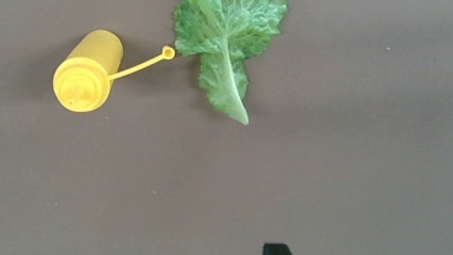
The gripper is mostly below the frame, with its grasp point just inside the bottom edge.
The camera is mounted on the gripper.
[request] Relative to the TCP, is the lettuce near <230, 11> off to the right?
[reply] Yes
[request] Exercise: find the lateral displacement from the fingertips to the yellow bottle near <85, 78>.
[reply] 1.8 inches to the left
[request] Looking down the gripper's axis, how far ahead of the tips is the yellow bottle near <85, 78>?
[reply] 8.7 inches
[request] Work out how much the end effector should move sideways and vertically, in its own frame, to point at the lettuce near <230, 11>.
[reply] 3.5 inches to the right / 3.6 inches up
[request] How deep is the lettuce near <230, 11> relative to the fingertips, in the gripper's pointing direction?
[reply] 13.6 inches
